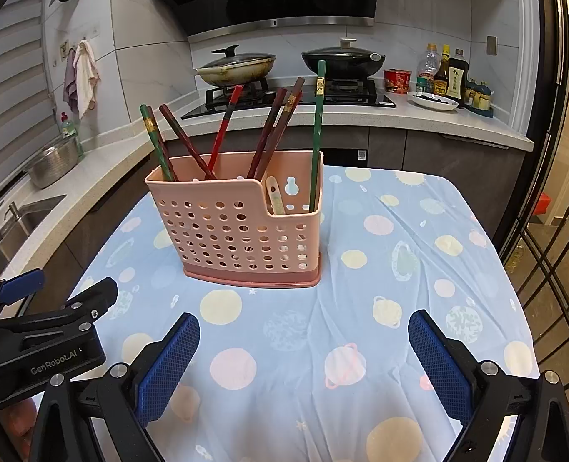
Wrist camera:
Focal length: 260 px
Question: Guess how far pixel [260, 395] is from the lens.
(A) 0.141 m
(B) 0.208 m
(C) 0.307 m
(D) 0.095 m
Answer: B

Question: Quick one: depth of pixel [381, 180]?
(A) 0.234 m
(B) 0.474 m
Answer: B

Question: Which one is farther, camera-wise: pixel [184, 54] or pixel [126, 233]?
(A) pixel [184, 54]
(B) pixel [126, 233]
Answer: A

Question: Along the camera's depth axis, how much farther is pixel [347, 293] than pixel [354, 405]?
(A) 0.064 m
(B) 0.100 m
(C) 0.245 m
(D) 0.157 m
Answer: B

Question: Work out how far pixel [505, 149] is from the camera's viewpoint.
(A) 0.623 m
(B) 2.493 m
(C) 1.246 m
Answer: A

